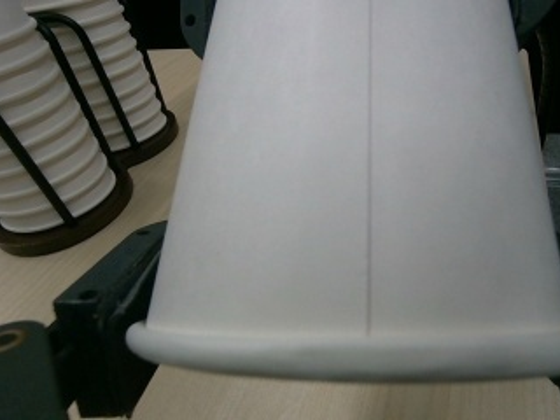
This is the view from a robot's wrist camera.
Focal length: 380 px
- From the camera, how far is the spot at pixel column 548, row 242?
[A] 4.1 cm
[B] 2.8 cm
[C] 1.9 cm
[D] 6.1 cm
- D
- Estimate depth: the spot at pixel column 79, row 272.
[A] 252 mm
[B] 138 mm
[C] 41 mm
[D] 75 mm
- A
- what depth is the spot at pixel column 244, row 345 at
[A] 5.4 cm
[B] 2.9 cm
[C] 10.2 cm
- A
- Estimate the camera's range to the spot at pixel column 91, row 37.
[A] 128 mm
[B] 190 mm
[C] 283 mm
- C
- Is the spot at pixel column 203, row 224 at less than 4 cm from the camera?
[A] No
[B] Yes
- A
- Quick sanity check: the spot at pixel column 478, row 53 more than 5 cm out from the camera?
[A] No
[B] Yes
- B
